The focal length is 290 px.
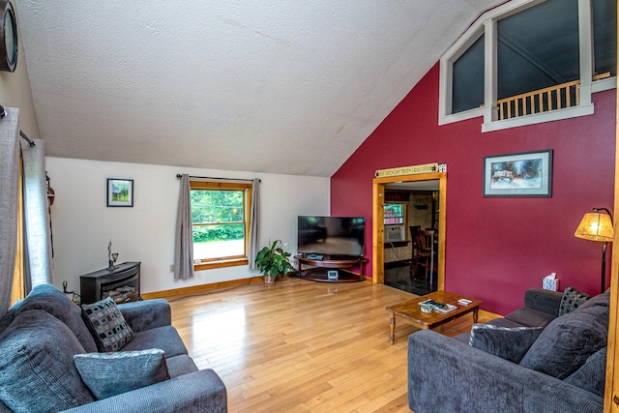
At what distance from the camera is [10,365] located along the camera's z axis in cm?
105

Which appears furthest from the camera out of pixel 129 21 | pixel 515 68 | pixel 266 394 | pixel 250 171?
pixel 250 171

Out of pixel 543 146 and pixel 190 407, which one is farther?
pixel 543 146

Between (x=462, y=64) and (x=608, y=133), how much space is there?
214 centimetres

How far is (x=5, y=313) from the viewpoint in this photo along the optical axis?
4.83 feet

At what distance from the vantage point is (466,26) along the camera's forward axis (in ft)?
13.1

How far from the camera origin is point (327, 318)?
3.71 meters

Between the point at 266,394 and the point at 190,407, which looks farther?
the point at 266,394

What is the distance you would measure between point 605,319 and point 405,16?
341cm

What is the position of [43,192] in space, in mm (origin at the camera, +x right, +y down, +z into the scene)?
(-1920, -98, 2113)

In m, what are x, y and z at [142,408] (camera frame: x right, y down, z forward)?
(-0.69, 0.83, 1.21)

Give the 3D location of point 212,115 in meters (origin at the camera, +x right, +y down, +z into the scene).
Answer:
(-1.30, -1.21, 3.91)

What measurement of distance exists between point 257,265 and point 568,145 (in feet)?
15.4

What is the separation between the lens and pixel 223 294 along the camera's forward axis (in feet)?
15.4

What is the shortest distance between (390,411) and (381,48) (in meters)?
3.85

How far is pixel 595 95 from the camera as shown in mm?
2928

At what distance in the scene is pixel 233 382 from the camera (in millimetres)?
2371

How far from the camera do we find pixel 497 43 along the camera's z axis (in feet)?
12.7

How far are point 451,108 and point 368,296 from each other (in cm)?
310

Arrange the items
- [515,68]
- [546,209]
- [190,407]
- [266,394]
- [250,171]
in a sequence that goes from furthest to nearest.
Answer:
[250,171], [515,68], [546,209], [266,394], [190,407]

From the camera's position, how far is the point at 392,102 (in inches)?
190

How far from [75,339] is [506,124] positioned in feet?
14.8

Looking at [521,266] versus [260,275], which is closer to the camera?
[521,266]
